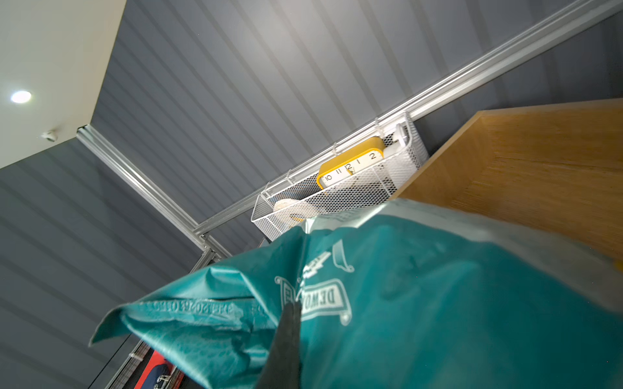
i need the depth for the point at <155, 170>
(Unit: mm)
731 mm

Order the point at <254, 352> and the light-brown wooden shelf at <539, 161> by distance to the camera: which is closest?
The point at <254, 352>

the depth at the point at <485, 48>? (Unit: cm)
32.5 cm

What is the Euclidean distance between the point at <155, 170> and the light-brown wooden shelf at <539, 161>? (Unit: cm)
92.3 cm

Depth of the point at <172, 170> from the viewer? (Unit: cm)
71.0 cm

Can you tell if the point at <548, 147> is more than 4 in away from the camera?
Yes

